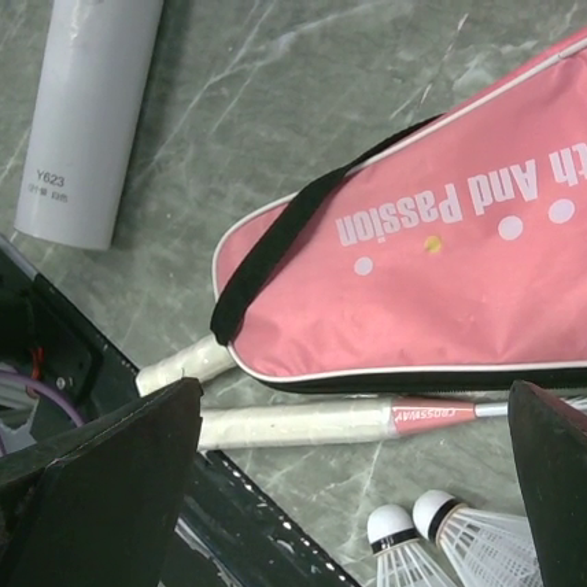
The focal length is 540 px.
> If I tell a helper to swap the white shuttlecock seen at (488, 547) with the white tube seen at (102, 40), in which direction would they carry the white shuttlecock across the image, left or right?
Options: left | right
left
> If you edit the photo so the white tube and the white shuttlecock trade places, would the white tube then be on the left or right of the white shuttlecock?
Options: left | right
right
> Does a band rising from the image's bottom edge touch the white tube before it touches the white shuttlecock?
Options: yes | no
no
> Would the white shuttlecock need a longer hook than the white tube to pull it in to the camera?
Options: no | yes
no
